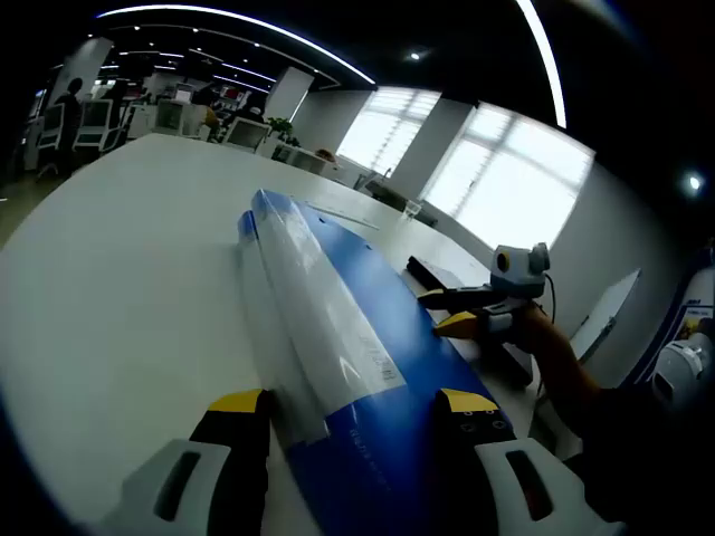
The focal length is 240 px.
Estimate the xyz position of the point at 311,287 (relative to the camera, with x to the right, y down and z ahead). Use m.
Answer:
(-0.025, 0.002, 0.133)

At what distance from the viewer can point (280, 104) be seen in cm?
464.3

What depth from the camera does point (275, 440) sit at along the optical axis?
0.328ft

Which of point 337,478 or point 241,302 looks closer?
point 337,478

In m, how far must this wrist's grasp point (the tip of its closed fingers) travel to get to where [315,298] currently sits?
0.047

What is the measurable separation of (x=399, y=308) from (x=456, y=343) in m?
0.165

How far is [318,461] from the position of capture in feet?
0.260

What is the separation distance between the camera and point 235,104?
463.7 centimetres

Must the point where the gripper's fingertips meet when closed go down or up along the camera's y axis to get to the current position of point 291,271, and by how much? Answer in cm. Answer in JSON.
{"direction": "up", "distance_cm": 5.8}

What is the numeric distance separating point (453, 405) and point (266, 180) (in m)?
0.621

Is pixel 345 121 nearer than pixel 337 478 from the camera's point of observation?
No

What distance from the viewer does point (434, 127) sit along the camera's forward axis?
281.9cm

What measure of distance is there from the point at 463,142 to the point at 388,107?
2.005 meters

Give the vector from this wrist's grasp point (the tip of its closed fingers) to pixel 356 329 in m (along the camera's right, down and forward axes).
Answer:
(0.003, -0.025, 0.006)

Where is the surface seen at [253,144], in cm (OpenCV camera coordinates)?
(-112.2, -153.2, 208.6)

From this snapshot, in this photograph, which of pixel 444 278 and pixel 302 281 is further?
pixel 444 278

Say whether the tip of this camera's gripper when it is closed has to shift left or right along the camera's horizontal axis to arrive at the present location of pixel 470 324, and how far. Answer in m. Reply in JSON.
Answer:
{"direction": "right", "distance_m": 0.129}

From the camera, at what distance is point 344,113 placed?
14.900ft

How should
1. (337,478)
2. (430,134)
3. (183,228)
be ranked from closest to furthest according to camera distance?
1. (337,478)
2. (183,228)
3. (430,134)

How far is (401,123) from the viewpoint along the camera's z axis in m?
3.325

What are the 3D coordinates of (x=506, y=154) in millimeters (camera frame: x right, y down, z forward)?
(1791, -1532, 2051)

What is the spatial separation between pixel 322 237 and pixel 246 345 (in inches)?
4.84

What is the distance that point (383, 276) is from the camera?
258mm

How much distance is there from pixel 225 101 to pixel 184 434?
25.343 feet

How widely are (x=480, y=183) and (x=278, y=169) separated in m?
2.511

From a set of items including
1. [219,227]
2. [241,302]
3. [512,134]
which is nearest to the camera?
[241,302]

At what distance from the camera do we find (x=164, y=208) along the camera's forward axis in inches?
8.58
